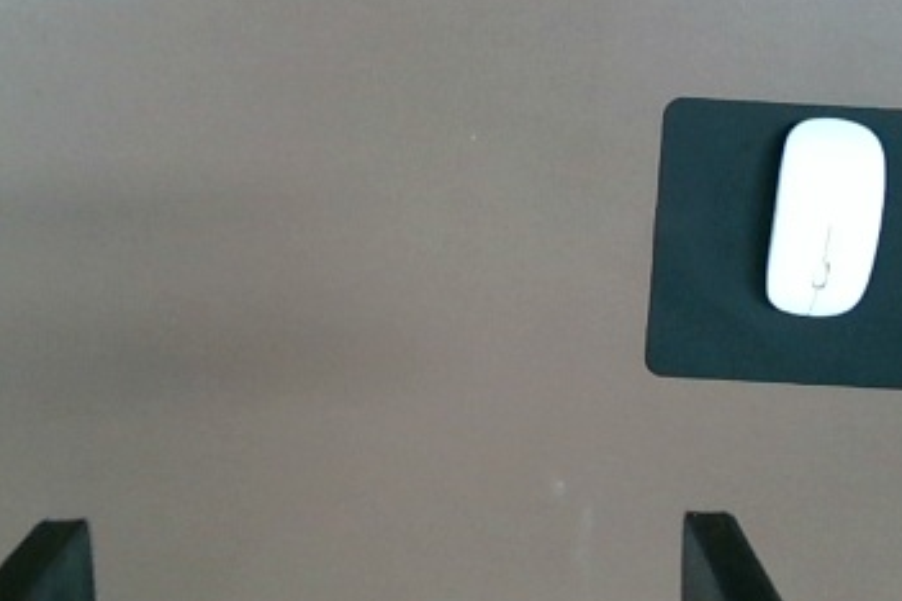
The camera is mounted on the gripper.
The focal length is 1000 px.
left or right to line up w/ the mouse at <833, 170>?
The mouse at <833, 170> is positioned to the gripper's right.
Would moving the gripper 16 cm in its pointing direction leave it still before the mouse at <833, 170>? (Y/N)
Y
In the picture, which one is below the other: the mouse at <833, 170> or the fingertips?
In the picture, the fingertips are below the mouse at <833, 170>.
